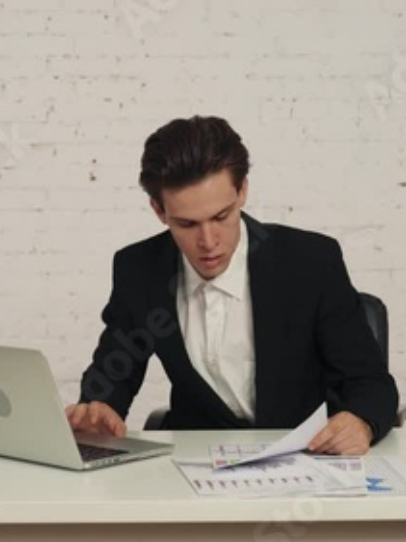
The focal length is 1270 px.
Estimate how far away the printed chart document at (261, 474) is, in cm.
213.4
